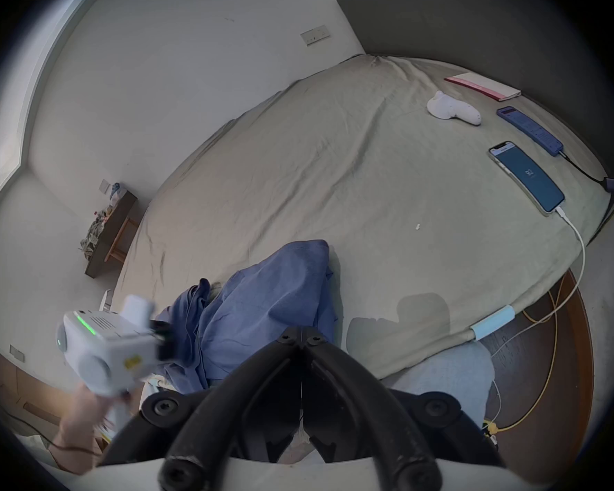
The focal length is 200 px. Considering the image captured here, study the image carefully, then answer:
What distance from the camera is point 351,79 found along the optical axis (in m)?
0.613

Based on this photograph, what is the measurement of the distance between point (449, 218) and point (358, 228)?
0.403 feet

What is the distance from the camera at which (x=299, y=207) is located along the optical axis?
0.336 metres

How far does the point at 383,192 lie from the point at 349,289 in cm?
15.0

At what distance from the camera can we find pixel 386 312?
19.0 cm

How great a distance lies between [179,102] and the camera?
3.098 feet

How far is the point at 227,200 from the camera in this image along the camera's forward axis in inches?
19.26

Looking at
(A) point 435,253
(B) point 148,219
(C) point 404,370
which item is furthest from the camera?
(B) point 148,219

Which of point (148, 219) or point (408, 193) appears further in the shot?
point (148, 219)

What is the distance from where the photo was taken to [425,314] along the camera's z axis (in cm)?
16.9

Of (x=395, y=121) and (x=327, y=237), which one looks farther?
(x=395, y=121)

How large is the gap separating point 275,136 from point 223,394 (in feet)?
2.204

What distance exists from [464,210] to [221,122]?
1528mm

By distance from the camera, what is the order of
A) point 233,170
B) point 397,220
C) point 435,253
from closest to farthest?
point 435,253 → point 397,220 → point 233,170

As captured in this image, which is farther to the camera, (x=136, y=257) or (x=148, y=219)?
(x=148, y=219)

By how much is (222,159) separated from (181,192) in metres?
0.286

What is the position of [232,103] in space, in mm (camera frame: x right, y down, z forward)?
(-514, -990, 1073)

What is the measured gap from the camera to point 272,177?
0.433 metres

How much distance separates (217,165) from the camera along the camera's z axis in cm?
72.1

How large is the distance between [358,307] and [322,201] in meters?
0.181

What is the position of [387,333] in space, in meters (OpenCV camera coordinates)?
(0.083, 0.090, 0.178)

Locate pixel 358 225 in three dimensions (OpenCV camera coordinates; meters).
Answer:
(0.071, -0.028, 0.262)

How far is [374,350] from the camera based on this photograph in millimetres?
175
